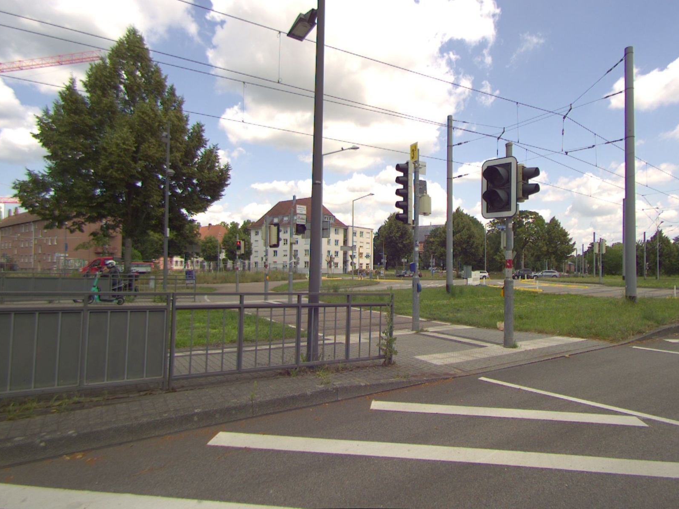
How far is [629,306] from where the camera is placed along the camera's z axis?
11.2m

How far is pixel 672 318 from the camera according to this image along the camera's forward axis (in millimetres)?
8934

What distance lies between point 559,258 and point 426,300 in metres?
73.6

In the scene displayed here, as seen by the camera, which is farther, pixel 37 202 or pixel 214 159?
pixel 214 159

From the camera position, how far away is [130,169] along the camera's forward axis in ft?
73.2

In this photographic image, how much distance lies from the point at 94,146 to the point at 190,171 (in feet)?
16.7

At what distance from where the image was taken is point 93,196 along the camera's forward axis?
950 inches

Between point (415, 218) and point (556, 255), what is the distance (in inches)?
3092

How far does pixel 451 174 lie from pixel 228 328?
50.4 feet

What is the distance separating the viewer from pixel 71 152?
22.8 meters

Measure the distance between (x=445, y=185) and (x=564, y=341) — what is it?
1444cm

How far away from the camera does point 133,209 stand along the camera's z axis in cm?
2689

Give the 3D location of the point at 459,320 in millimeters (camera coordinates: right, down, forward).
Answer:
(3069, 1631, 10482)

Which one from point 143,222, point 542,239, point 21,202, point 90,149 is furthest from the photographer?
point 542,239

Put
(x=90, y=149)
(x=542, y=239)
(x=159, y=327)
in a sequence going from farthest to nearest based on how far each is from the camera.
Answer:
(x=542, y=239)
(x=90, y=149)
(x=159, y=327)

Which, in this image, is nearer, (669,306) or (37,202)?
(669,306)

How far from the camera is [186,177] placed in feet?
89.3

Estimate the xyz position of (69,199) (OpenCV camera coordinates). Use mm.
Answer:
(-15147, -3001, 24553)

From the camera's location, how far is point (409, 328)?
9130mm

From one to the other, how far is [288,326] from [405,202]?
365 centimetres

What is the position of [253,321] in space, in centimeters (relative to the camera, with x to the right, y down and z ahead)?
(-202, 153, 1006)

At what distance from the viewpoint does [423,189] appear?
9898mm
